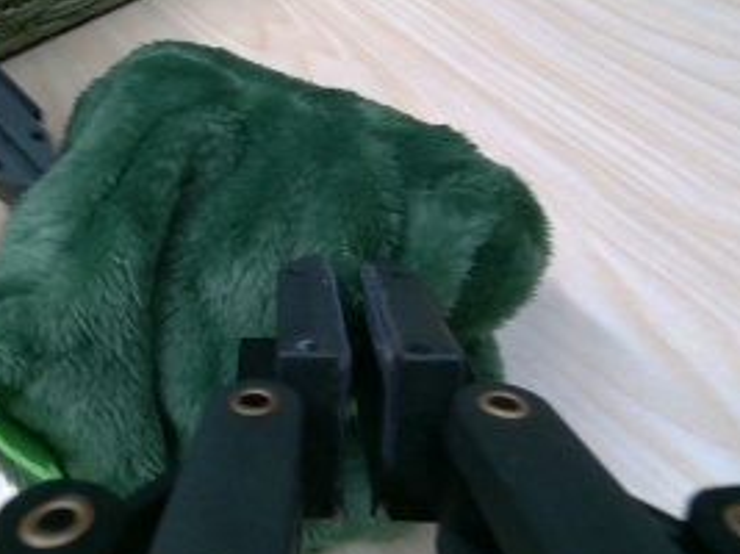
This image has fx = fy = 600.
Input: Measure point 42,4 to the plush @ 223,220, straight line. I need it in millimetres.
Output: approx. 261 mm
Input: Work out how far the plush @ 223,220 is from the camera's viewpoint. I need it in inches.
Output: approx. 4.1 in
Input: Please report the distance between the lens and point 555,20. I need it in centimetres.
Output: approx. 28.1 cm
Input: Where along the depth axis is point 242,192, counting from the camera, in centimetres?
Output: approx. 11.1 cm
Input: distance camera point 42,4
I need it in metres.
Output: approx. 0.282 m
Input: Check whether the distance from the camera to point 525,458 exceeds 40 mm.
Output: yep
